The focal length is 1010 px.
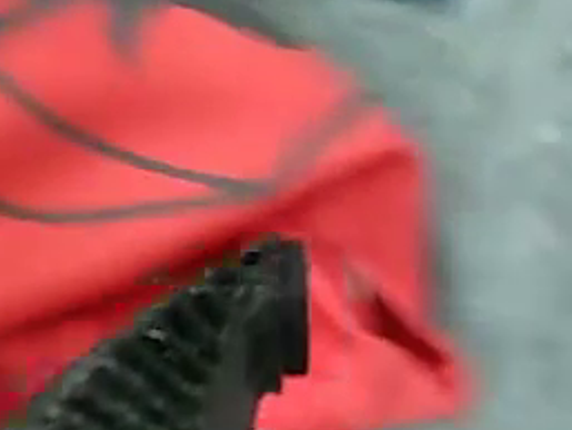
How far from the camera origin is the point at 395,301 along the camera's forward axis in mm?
227

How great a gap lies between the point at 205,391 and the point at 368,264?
12.3 cm

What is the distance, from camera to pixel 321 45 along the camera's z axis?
0.822 ft

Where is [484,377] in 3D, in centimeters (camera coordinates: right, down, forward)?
(4.7, 3.8, 24.0)

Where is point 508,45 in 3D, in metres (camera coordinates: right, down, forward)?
(0.056, -0.042, 0.249)

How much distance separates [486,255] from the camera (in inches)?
9.61

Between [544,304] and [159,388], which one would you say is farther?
[544,304]

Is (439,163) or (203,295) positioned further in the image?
(439,163)

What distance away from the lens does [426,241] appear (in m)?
0.244

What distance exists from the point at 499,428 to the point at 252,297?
136mm

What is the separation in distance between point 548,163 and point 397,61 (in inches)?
1.79

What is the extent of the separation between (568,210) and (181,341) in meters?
0.155

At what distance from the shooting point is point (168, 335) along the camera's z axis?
0.368 feet

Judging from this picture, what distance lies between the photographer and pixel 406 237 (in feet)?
0.745

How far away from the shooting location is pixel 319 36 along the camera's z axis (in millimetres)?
251

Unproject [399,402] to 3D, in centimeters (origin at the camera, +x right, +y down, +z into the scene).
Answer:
(2.5, 4.1, 22.5)

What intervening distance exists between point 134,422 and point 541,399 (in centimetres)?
16.0

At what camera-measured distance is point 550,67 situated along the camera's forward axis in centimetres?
24.8

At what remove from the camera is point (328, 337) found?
8.92 inches
